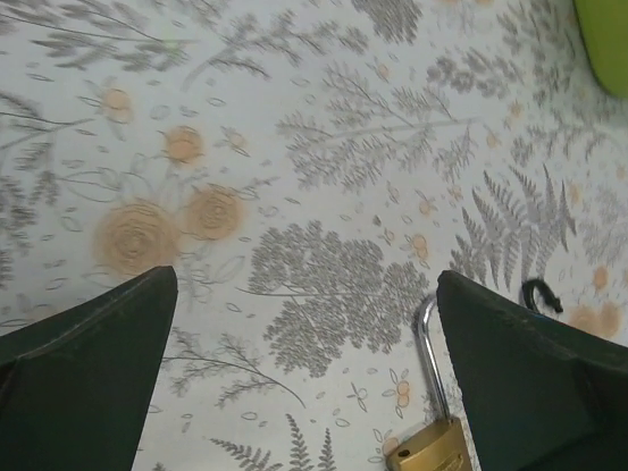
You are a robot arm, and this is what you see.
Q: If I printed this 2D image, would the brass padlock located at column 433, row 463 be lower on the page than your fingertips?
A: yes
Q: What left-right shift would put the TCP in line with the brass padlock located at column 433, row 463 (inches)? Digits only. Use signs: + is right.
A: +3.1
